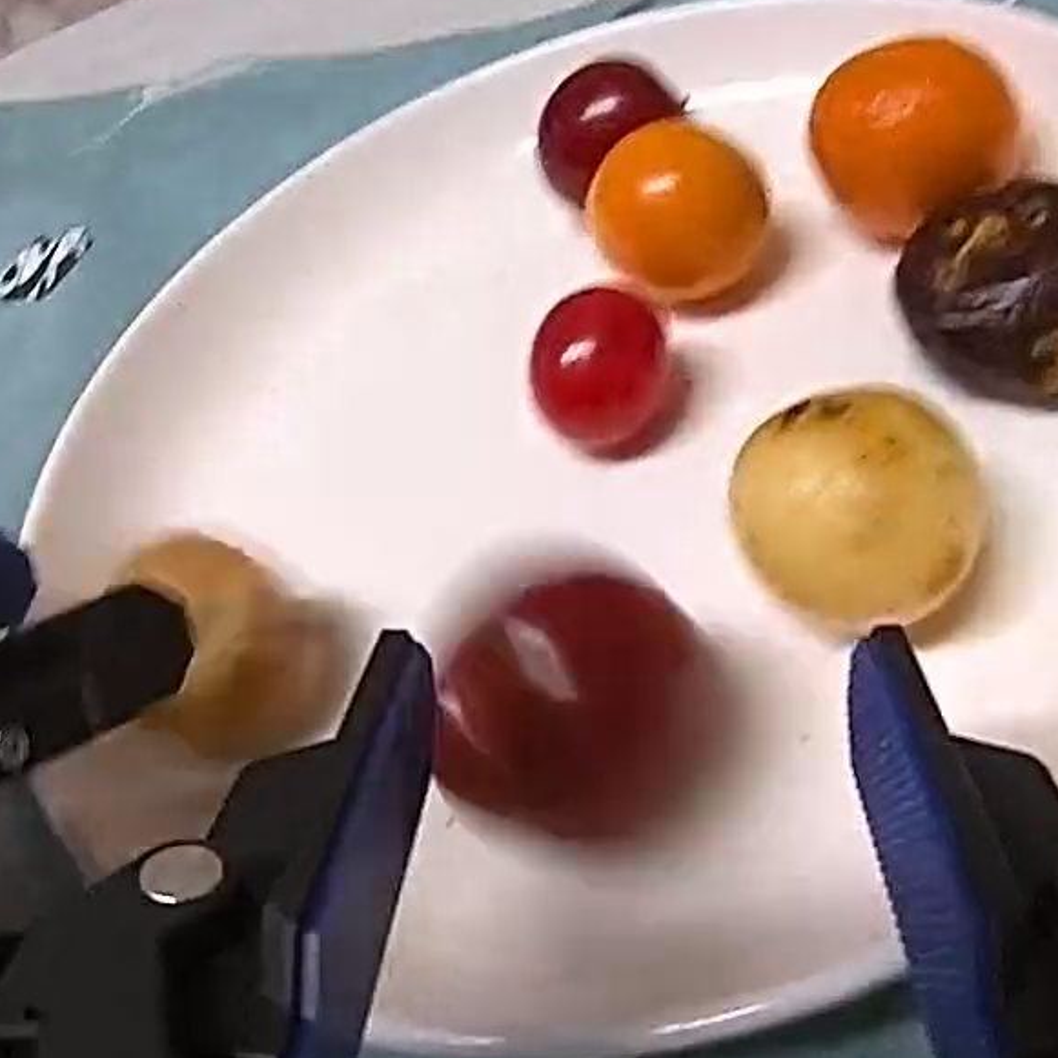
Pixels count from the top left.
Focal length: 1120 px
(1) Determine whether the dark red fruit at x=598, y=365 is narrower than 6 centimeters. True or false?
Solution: true
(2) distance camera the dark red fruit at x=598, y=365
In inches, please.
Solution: 8.2
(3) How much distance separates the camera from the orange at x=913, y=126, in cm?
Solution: 21.6
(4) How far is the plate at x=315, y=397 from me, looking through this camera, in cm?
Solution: 26.1
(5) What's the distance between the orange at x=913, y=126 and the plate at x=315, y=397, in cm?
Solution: 15.0
